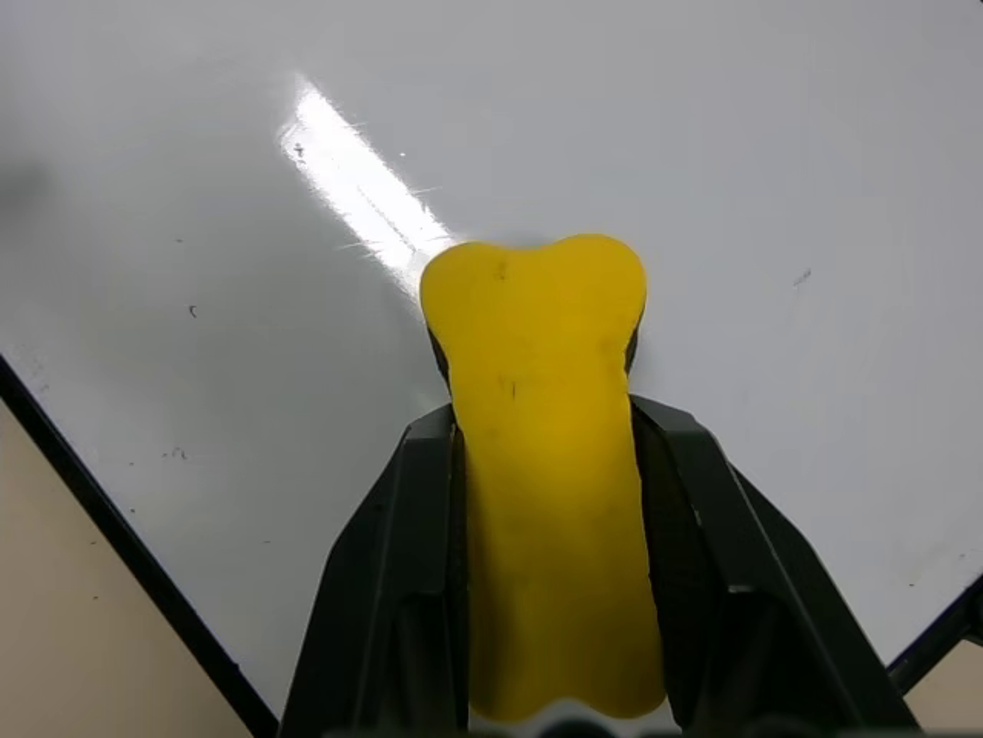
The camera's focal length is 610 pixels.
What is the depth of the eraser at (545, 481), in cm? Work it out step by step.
Real size: about 6.3 cm
Endpoints: (531, 248), (559, 698)
Size in the image = sqrt((559 - 531)^2 + (698 - 248)^2) = 451 px
Distance from the camera = focal length * real size / size in the image = 610 * 6.3 / 451 = 8.5 cm
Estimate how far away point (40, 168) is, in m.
0.120
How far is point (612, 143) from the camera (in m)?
0.122
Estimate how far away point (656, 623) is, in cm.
7.8
